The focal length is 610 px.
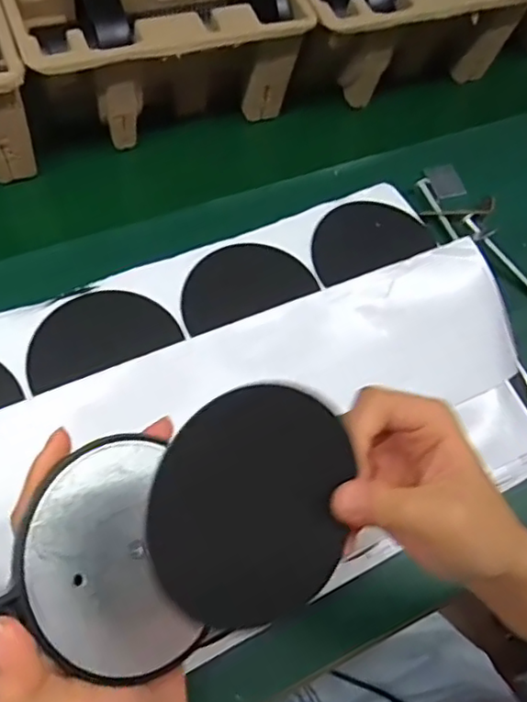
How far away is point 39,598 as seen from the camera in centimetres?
24.2

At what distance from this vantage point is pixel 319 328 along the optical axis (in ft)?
1.338

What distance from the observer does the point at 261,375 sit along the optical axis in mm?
390

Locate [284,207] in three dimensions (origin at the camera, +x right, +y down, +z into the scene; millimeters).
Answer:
(19, -133, 564)

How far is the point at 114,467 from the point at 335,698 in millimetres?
325

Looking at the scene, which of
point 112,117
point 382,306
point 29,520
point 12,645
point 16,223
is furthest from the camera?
point 16,223

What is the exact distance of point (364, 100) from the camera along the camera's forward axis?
0.576 m

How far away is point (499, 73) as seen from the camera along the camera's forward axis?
2.203 ft

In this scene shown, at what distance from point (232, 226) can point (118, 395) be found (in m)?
0.252

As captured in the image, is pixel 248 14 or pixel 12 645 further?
pixel 248 14

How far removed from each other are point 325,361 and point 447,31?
13.49 inches

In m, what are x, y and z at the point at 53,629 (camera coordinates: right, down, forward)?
(-0.081, 0.108, 0.242)

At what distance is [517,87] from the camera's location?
663 millimetres

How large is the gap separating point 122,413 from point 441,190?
0.352m

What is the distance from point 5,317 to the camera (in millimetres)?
382

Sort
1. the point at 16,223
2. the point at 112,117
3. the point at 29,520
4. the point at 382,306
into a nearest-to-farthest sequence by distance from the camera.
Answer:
the point at 29,520
the point at 382,306
the point at 112,117
the point at 16,223

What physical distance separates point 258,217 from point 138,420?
271mm

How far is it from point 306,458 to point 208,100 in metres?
0.409

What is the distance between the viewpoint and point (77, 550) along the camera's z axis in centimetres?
25.6

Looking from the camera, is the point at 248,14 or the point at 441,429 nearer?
the point at 441,429

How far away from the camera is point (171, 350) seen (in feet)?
1.275

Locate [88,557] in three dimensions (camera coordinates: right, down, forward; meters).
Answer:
(-0.073, 0.086, 0.258)

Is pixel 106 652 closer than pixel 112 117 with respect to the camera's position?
Yes
